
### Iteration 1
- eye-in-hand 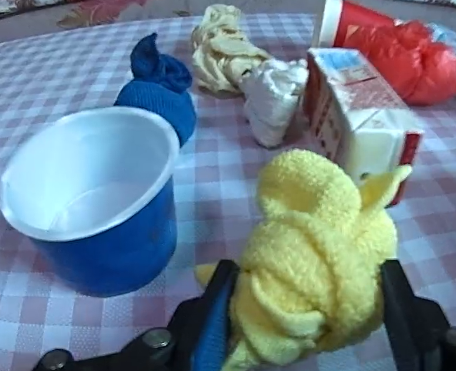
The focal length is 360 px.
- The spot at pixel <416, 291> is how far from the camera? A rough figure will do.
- 0.14 m.
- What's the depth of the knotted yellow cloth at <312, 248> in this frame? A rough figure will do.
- 0.10 m.
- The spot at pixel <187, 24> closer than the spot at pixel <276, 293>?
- No.

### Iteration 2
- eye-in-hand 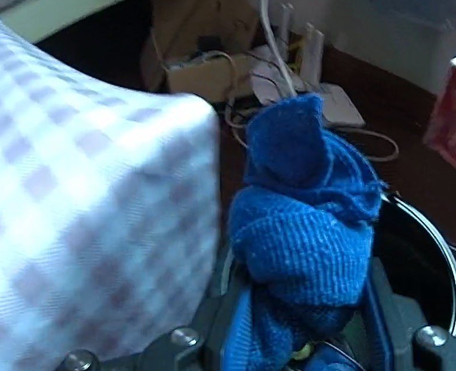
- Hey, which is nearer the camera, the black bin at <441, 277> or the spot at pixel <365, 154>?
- The black bin at <441, 277>.
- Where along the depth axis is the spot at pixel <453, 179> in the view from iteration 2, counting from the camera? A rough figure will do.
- 0.68 m.
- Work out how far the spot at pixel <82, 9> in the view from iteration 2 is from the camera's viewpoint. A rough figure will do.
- 0.66 m.
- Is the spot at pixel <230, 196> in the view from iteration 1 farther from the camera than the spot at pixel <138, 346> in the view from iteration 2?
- No.
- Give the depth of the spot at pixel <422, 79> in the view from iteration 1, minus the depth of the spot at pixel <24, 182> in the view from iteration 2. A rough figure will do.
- 0.10 m.
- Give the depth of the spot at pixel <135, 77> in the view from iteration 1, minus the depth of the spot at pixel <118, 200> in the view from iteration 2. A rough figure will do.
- 0.07 m.
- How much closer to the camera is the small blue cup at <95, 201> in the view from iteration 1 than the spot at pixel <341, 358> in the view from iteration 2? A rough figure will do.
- 0.21 m.
